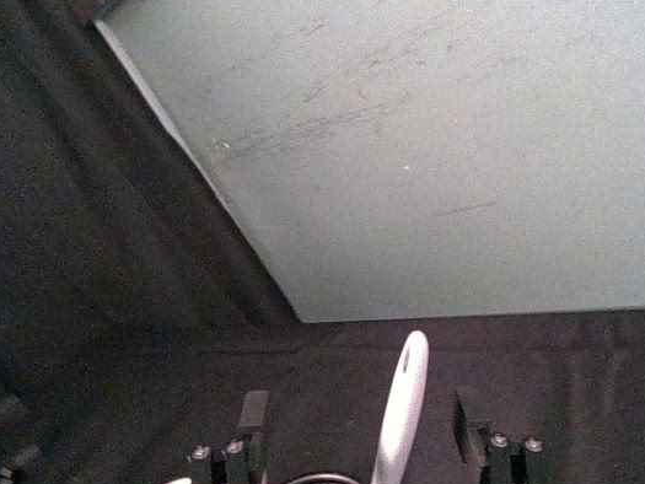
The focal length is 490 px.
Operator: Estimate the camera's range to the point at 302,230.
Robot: about 93.0 cm
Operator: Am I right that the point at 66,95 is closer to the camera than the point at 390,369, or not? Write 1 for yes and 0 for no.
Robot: 0
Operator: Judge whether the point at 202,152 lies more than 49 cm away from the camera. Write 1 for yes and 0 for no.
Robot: 1
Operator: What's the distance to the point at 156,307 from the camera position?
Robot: about 98.1 cm
